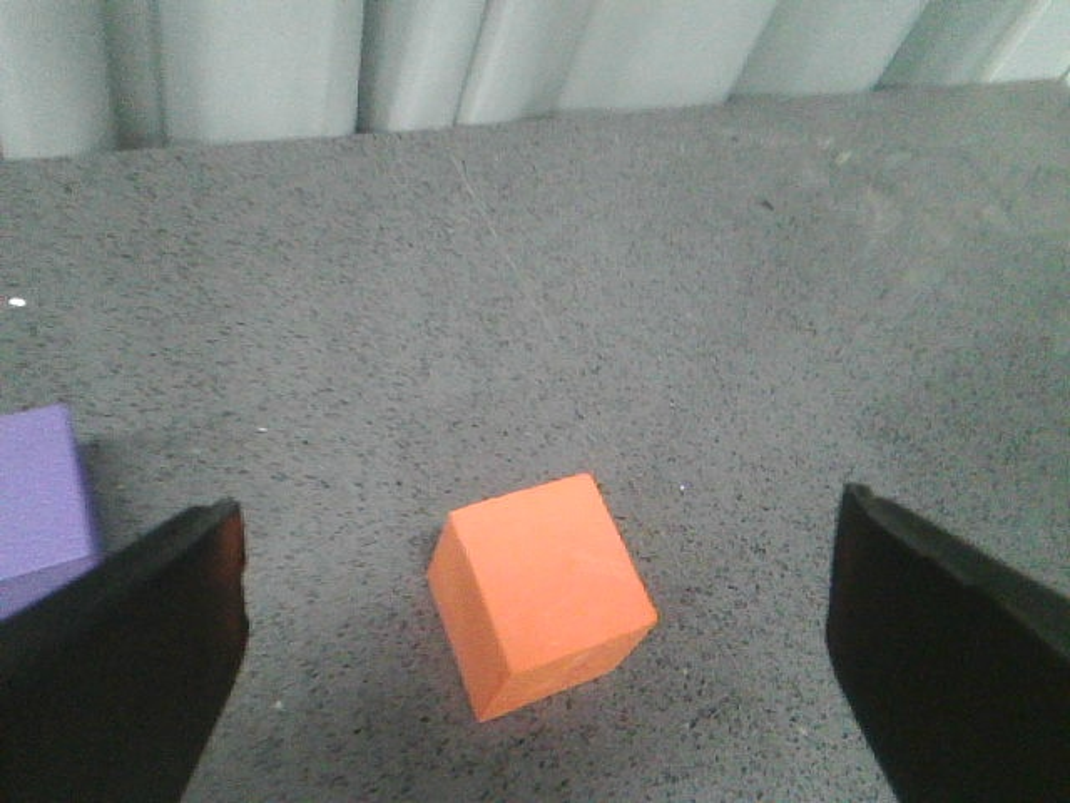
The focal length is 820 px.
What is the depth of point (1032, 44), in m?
0.762
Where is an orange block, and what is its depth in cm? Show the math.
Pixel: (544, 603)
Edges: (499, 498), (574, 684)
Size in pixels = sqrt((574 - 499)**2 + (684 - 498)**2) = 201 px
Actual size ~ 7.6 cm
Distance from the camera = focal length * actual size / size in pixels = 820 * 7.6 / 201 = 31.0 cm
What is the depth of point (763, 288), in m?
0.514
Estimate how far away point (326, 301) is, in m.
0.421
